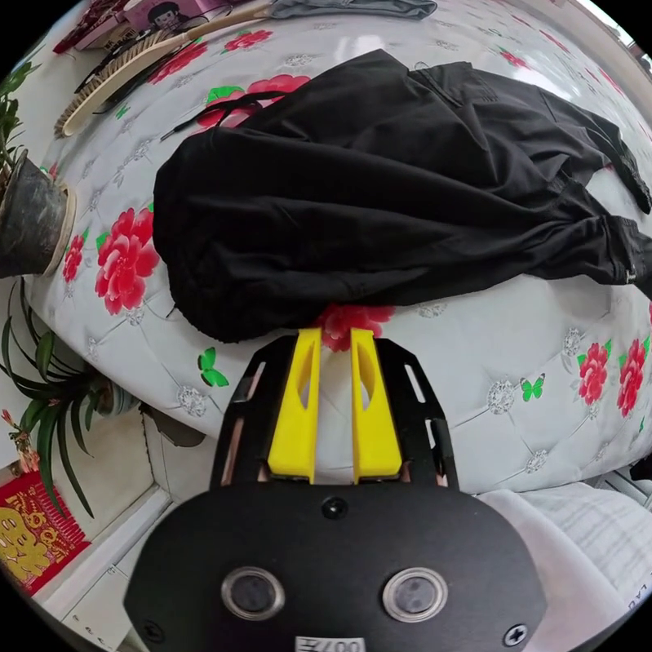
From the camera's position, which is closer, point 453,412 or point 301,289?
point 301,289

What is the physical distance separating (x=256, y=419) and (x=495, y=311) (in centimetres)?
19.7

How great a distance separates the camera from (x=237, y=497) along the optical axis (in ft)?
0.15

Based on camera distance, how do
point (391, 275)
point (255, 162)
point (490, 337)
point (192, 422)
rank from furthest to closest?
point (192, 422) → point (490, 337) → point (391, 275) → point (255, 162)

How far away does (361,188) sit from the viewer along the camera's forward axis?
0.12 metres

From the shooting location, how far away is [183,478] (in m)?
1.19

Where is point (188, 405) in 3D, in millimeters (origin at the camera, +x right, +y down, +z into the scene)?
(-132, 75, 190)

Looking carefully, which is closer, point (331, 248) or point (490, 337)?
point (331, 248)

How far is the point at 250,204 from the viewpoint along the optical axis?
116 mm

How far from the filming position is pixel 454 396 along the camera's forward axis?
0.548 ft

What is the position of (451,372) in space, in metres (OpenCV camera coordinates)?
(0.102, 0.038, 0.167)

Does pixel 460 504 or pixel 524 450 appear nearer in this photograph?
pixel 460 504

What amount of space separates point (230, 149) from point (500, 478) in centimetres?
35.4

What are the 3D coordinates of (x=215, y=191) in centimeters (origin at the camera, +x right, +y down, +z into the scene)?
(-6.7, -8.0, 11.5)

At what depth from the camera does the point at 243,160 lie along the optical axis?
104 millimetres

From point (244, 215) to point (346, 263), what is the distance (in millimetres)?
67

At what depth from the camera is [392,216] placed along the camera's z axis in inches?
4.81

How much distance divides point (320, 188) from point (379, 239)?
45 millimetres

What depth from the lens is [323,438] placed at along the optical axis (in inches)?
6.97

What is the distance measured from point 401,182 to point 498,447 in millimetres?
241

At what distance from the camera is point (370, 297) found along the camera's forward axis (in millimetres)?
160

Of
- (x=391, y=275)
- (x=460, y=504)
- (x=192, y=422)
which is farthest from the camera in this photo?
(x=192, y=422)

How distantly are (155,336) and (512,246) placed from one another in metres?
0.33
